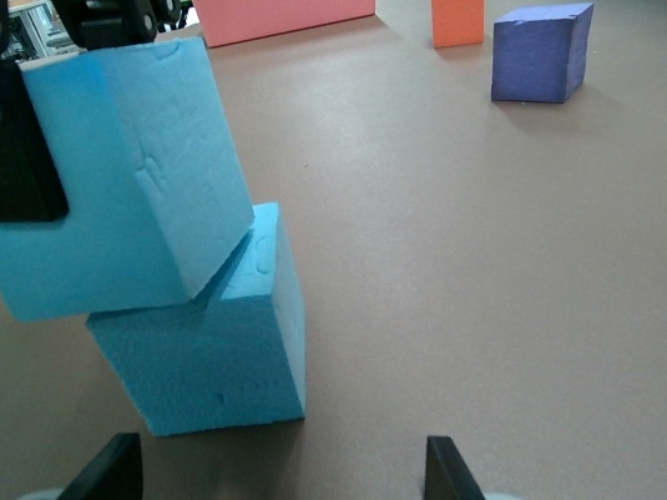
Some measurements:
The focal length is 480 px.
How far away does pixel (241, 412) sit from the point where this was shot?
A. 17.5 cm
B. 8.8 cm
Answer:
A
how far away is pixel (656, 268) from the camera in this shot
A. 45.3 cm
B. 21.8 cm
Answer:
B
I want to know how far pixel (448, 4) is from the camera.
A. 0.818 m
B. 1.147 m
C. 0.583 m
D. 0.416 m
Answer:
C
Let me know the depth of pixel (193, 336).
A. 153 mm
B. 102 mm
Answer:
A
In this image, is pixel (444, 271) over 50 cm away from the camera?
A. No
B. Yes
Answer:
A
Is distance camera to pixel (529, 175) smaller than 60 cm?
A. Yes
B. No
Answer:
A
